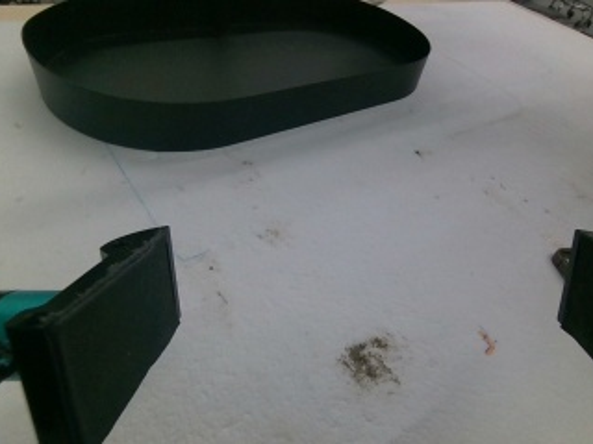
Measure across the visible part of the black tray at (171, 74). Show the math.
Real size ~ 25.2 cm
Opposite edges: (36, 75), (419, 75)
Size in pixels = 419 - 36 = 383 px
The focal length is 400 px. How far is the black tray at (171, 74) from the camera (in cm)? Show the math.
Depth = focal length * real size / size in pixels = 400 * 25.2 / 383 = 26.3 cm
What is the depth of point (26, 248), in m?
0.163
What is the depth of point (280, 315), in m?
0.164
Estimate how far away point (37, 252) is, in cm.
16.3
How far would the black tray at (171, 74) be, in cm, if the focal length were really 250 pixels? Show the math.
Depth = focal length * real size / size in pixels = 250 * 25.2 / 383 = 16.4 cm
